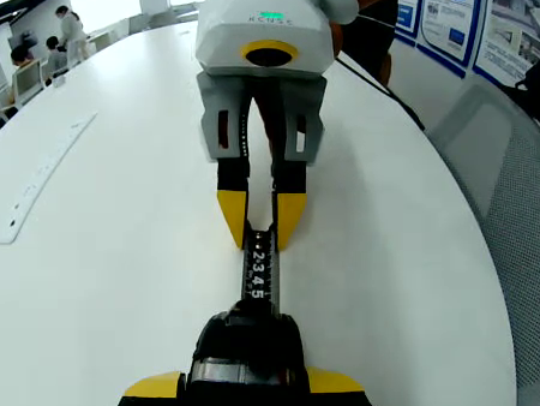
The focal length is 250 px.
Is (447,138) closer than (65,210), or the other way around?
(65,210)

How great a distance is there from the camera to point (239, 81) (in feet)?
0.55

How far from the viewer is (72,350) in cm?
13.6

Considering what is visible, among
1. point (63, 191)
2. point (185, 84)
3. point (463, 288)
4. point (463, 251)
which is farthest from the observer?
point (185, 84)

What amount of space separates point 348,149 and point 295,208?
0.536 feet

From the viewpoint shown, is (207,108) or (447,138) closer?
(207,108)

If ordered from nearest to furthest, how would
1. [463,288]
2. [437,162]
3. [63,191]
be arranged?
1. [463,288]
2. [63,191]
3. [437,162]

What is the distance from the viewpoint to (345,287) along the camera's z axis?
0.615 feet

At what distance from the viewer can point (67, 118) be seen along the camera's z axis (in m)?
0.42

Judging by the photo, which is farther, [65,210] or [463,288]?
[65,210]

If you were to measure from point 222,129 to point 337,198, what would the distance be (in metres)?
0.14

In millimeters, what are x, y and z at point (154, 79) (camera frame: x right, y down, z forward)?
(-258, -299, 504)

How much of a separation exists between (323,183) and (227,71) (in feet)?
0.50

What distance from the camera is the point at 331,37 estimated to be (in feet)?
0.35

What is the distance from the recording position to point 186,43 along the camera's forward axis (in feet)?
2.52

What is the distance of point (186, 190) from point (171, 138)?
111mm

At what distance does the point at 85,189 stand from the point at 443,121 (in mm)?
542

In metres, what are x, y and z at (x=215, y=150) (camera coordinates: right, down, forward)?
(-0.038, -0.038, 0.176)

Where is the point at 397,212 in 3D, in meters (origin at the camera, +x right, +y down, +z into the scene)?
(0.134, 0.005, 0.244)

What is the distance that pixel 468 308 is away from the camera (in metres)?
0.17

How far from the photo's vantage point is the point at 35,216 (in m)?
0.23

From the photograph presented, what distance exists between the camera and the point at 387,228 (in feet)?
0.75

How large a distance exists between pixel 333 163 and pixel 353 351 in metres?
0.20
